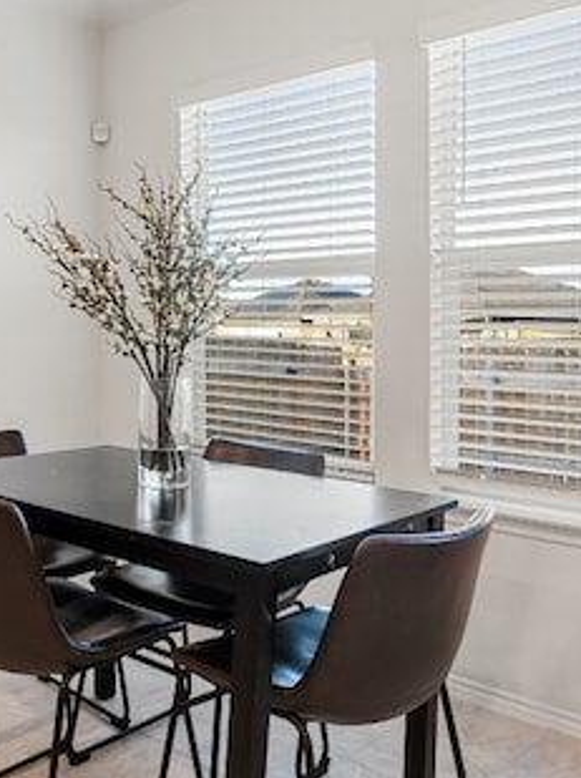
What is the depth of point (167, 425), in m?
2.201
